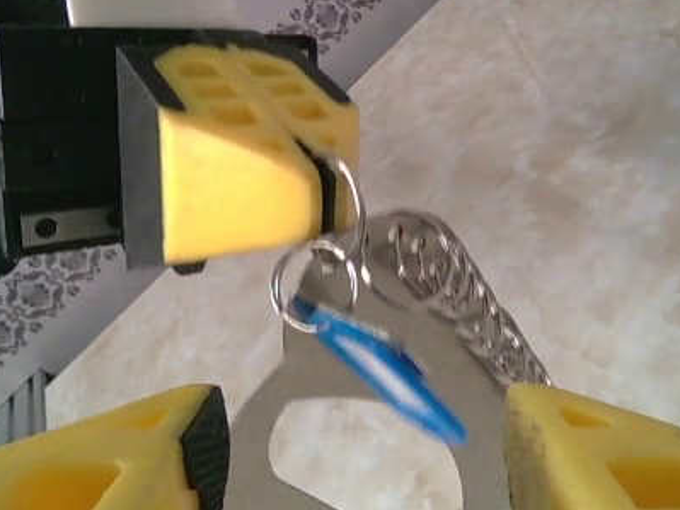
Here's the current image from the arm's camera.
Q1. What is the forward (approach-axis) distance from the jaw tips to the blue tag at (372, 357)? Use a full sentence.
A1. In the gripper's forward direction, the gap from the tips to the blue tag at (372, 357) measures 3.6cm.

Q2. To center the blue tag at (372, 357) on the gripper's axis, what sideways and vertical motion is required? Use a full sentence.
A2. To line the gripper up with the blue tag at (372, 357) in its own frame, it should move 0.2cm right and 2.2cm down.

